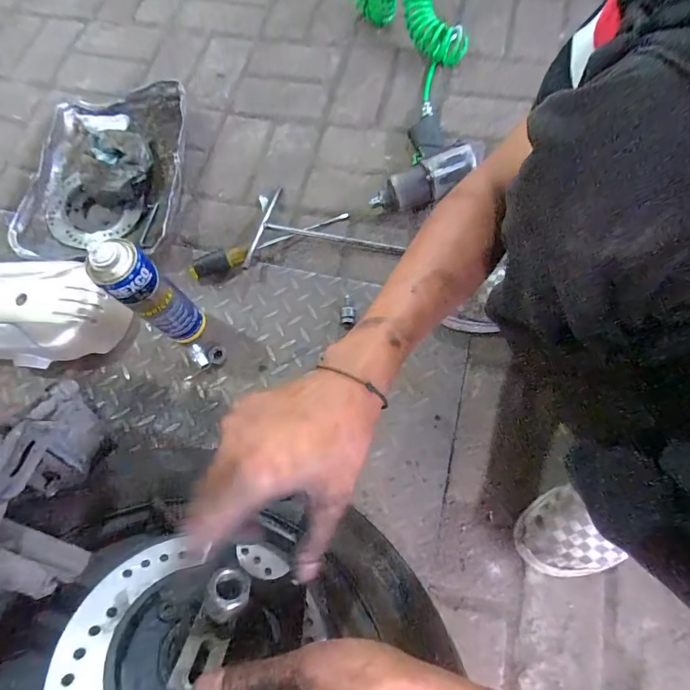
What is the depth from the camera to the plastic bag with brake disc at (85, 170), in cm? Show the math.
Edge pixels: (152, 83), (152, 254)
Actual size across the view: about 32.2 cm
Size in pixels = 254 - 83 = 171 px
Focal length: about 380 px
Depth = focal length * actual size / size in pixels = 380 * 32.2 / 171 = 71.6 cm
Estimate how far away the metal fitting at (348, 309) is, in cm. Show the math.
Edge pixels: (349, 295), (345, 327)
Actual size across the view: about 5.2 cm
Size in pixels = sqrt((349 - 345)^2 + (327 - 295)^2) = 32 px
Depth = focal length * actual size / size in pixels = 380 * 5.2 / 32 = 61.8 cm
